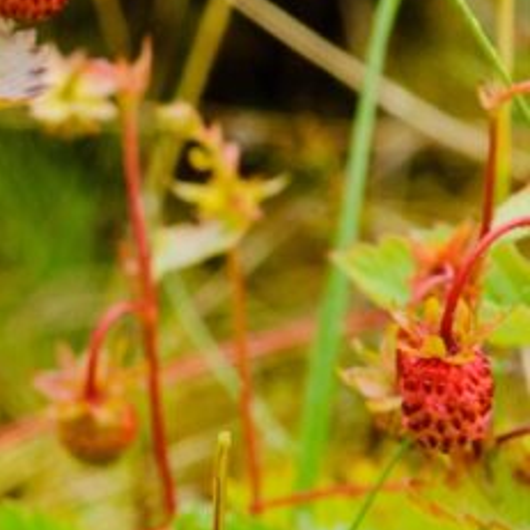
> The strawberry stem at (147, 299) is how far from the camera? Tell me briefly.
Roughly 12.2 in.
